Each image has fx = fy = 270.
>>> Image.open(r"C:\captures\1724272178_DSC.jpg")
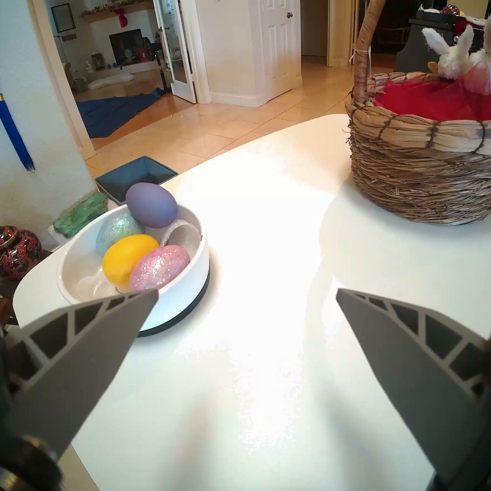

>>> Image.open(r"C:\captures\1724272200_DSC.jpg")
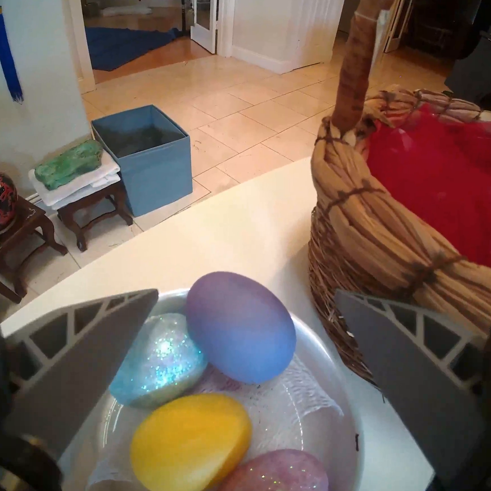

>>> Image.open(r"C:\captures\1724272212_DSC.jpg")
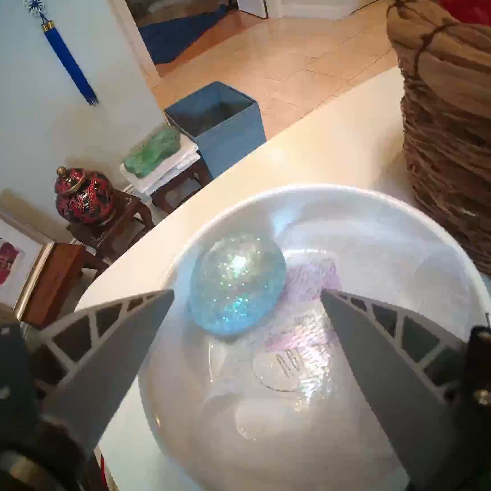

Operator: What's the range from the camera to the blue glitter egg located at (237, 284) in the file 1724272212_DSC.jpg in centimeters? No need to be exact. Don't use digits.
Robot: Twelve centimetres.
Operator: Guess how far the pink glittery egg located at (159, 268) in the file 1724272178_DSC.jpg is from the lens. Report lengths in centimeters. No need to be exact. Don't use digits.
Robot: Twenty-two centimetres.
